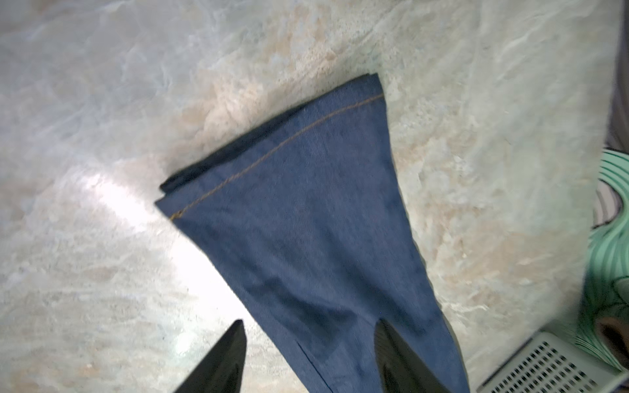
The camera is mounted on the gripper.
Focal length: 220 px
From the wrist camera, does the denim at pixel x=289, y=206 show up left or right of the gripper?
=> left
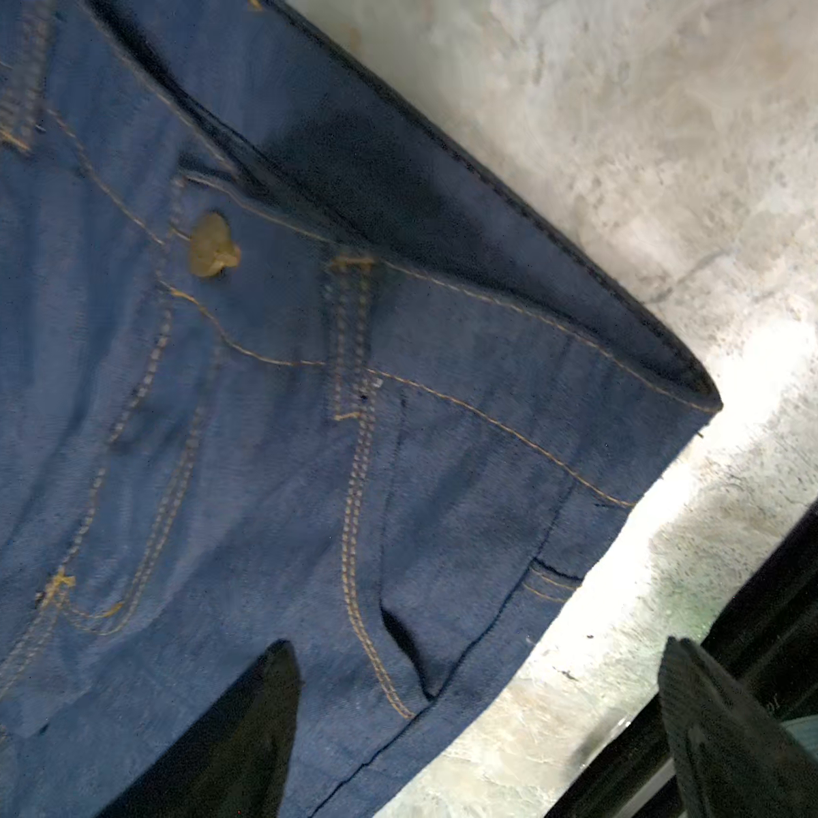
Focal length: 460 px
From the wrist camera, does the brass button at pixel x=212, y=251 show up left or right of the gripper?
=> left
